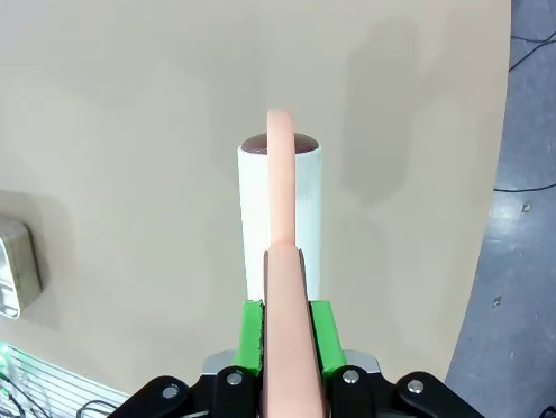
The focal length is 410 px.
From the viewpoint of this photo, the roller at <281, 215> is 18.6 centimetres away.
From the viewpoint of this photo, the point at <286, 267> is 16.6 centimetres away.
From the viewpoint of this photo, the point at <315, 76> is 33.2 centimetres away.
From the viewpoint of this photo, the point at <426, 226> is 34.2 centimetres away.
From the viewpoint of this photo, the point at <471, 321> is 125.6 centimetres away.
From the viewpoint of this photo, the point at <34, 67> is 40.2 centimetres away.
